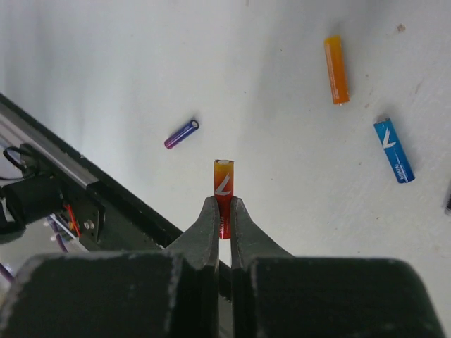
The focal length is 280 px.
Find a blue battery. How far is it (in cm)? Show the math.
Pixel: (384, 128)
Edge pixels: (381, 121), (407, 182)
Apparent size = √((407 − 381)² + (182 − 121)²) = 66 px
Physical size ≈ 4.2 cm
Depth = focal length × physical size ÷ apparent size = 280 × 4.2 ÷ 66 = 17.8 cm
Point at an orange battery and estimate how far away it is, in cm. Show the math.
Pixel: (332, 44)
Edge pixels: (331, 37), (341, 103)
Apparent size = √((341 − 331)² + (103 − 37)²) = 67 px
Physical size ≈ 4.2 cm
Depth = focal length × physical size ÷ apparent size = 280 × 4.2 ÷ 67 = 17.6 cm
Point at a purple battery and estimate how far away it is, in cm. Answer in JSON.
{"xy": [192, 126], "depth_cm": 25.3}
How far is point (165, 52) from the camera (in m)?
0.253
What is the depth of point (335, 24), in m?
0.176
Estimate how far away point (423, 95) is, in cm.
16.3
